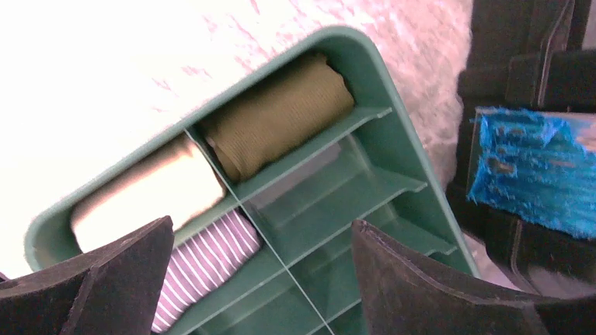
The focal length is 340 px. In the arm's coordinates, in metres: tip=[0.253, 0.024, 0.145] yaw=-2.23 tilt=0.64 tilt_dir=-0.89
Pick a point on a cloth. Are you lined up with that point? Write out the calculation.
Cloth: pixel (169, 186)
Going straight down, the gripper lands at: (242, 179)
Gap right in the picture ≈ -0.049 m
Gap up in the picture ≈ -0.001 m
Picture right, in the arm's axes = (cos(yaw), sin(yaw)) = (cos(-2.23), sin(-2.23)) = (-0.612, -0.790)
Picture up, in the arm's axes = (-sin(yaw), cos(yaw)) = (0.790, -0.612)
Move = gap right * picture right + gap up * picture up = -0.049 * (-0.612, -0.790) + (-0.001) * (0.790, -0.612) = (0.029, 0.039) m
Target = tip + move = (0.253, 0.024) + (0.029, 0.039) = (0.282, 0.063) m
Distance to move = sqrt(0.029^2 + 0.039^2) = 0.049 m
Lined up (within 0.02 m)? 0.049 >= 0.02, so no
